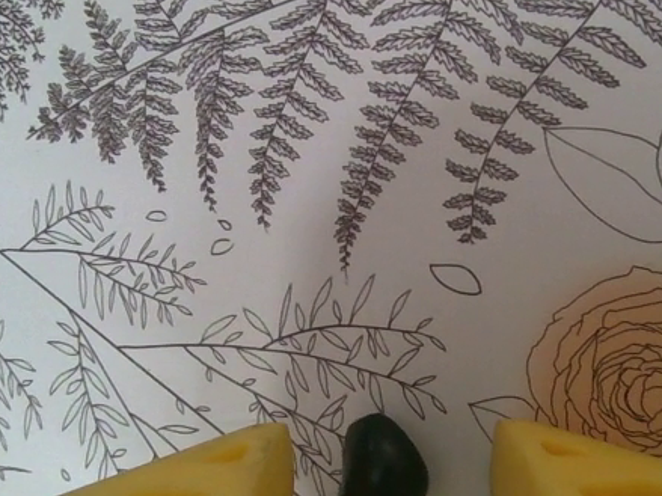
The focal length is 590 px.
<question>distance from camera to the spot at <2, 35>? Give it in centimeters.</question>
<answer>14.4</answer>
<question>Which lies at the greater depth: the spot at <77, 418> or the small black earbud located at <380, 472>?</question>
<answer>spot at <77, 418></answer>
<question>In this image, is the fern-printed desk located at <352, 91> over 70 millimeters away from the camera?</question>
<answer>yep</answer>
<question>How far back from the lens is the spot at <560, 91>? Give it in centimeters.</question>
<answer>9.0</answer>
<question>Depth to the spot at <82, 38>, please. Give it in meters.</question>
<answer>0.133</answer>
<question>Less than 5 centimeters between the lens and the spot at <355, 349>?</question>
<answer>nope</answer>
